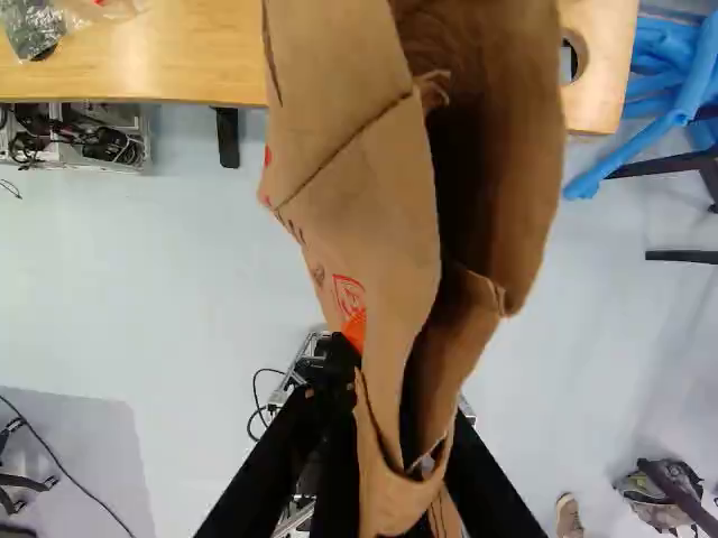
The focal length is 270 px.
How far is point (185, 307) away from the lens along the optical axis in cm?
126.1

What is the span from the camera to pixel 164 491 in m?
1.49

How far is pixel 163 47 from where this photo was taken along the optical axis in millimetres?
412

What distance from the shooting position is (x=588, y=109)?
419 millimetres

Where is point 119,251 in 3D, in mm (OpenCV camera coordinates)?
(-1132, -127, 1209)

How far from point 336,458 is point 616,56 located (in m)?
0.65

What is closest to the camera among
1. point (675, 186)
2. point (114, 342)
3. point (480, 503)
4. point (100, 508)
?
point (480, 503)

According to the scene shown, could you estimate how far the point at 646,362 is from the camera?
1.29m

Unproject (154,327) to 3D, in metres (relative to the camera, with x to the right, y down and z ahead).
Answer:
(-1.031, 0.232, 1.287)

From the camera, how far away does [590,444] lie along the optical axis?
1.40m

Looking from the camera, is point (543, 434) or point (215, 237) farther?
point (543, 434)

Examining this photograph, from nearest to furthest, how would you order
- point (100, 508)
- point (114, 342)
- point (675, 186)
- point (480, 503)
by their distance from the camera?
point (480, 503), point (675, 186), point (114, 342), point (100, 508)

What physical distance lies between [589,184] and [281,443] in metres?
1.38

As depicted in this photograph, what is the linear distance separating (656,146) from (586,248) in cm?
48.3

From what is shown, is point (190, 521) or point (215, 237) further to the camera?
point (190, 521)

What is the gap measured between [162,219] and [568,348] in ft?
6.41

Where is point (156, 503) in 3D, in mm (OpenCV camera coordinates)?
(-1222, 1293, 1509)

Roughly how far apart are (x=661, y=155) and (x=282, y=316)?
69.63 inches

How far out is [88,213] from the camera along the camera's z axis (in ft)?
3.84

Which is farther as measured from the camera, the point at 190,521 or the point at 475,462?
the point at 190,521

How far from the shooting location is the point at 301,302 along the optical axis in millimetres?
1239

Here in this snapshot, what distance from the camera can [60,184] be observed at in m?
1.14

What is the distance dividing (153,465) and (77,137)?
1.63 m
